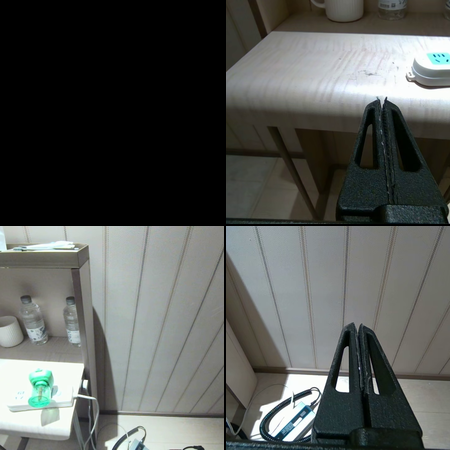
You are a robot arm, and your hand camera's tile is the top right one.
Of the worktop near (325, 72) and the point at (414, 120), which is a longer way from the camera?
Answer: worktop near (325, 72)
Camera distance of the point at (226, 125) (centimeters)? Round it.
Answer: 110
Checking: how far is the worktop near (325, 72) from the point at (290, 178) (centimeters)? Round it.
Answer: 88
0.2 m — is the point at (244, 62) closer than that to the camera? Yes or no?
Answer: no
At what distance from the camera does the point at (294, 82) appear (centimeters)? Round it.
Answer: 31
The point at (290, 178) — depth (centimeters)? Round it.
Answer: 107
